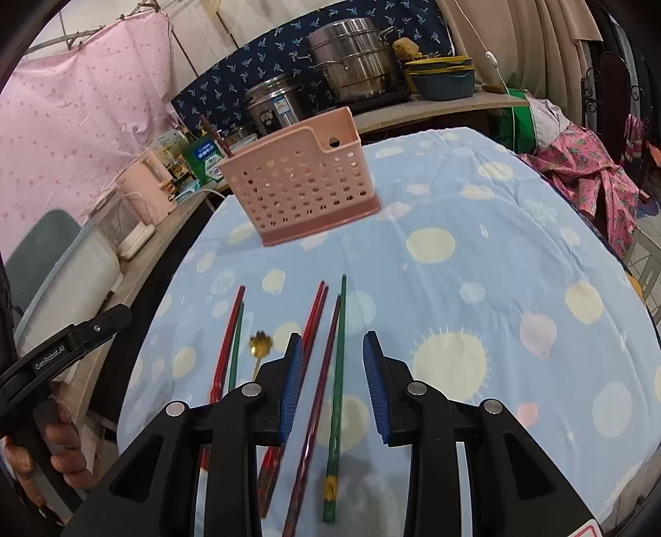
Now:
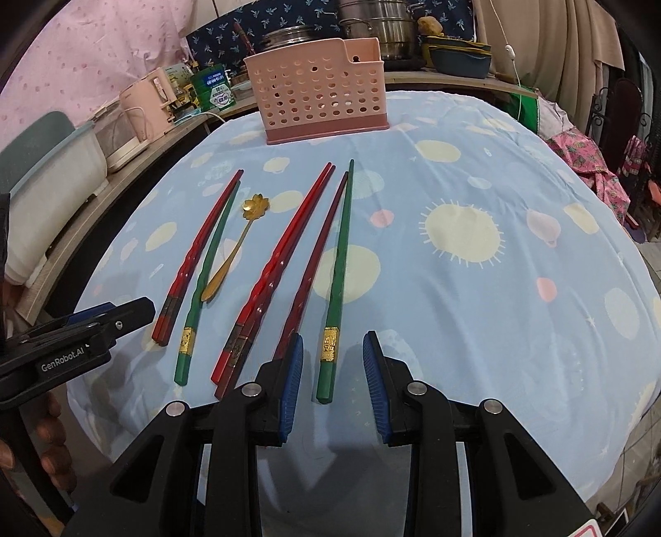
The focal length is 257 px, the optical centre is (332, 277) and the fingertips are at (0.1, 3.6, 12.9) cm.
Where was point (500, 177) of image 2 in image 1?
[496, 270]
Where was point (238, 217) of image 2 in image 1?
[247, 353]
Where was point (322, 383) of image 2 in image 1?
[326, 513]
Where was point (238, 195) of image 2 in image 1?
[244, 322]
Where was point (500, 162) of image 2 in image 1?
[498, 244]
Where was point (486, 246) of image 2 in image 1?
[470, 381]
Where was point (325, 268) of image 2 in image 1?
[324, 420]
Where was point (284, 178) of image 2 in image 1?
[282, 302]
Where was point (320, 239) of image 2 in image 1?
[318, 390]
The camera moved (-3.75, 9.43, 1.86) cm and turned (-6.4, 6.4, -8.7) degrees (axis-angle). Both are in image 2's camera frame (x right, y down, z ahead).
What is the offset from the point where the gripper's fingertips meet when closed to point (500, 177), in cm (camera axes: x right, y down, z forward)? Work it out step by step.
In image 1: (496, 270)
Lens distortion: too large to triangulate
Depth by eye ≈ 20.4 cm
Right of the camera ≈ 17.0 cm
Down from the camera ≈ -10.1 cm
From the fingertips = (right, down, depth) − fingertips = (17.0, -10.1, 20.4) − (0.1, 3.6, 12.9) = (16.9, -13.7, 7.5) cm
Between the fingers? no
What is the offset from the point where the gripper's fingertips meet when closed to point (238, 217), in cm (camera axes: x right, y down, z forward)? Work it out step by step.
In image 1: (247, 353)
Lens distortion: too large to triangulate
Depth by eye ≈ 23.2 cm
Right of the camera ≈ -9.1 cm
Down from the camera ≈ -5.9 cm
From the fingertips = (right, down, depth) − fingertips = (-9.1, -5.9, 23.2) − (0.1, 3.6, 12.9) = (-9.2, -9.5, 10.3) cm
Between the fingers? no
